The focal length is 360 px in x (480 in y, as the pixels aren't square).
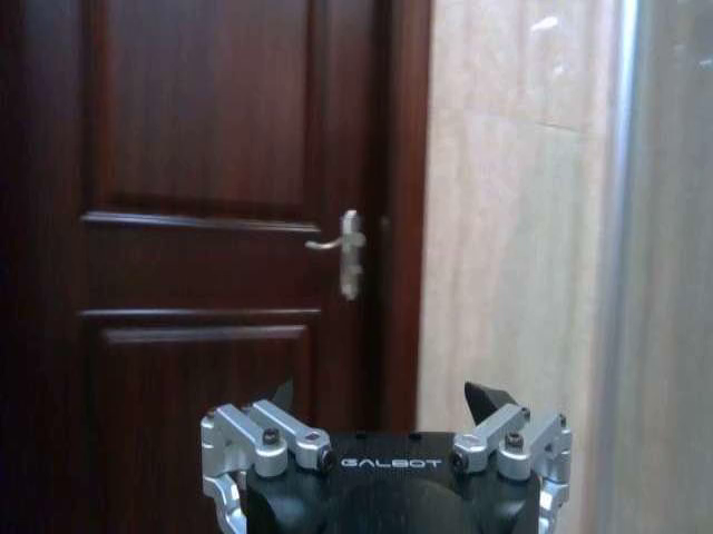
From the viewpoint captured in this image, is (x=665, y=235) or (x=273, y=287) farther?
(x=665, y=235)

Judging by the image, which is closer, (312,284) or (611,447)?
(312,284)

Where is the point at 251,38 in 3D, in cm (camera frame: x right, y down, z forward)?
(-22.5, -34.9, 73.1)

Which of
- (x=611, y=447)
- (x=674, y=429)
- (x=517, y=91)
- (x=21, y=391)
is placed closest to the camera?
(x=21, y=391)

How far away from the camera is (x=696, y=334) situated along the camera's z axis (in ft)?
3.145

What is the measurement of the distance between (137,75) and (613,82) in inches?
41.69

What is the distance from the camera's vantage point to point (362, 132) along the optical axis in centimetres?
80.5

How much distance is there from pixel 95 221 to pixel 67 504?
404 millimetres

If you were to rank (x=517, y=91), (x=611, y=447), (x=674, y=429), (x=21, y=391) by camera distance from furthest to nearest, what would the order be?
1. (x=674, y=429)
2. (x=611, y=447)
3. (x=517, y=91)
4. (x=21, y=391)

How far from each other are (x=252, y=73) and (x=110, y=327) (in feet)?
1.503

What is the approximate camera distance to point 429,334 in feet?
2.537

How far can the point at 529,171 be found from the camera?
0.832m

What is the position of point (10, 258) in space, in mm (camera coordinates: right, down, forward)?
(-611, -13, 626)

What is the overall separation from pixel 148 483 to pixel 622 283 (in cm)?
111.1

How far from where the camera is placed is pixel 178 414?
725 mm

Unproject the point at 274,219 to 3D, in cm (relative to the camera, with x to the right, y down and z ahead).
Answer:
(-18.4, -7.8, 75.9)

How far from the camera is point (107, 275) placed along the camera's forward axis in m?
0.672

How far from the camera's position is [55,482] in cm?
67.1

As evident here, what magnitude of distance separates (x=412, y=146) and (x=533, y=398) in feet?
1.744

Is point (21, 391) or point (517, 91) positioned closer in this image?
point (21, 391)

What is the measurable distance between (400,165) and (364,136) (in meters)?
0.130

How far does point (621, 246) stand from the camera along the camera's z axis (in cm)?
88.1

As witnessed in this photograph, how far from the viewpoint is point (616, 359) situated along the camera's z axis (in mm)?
884
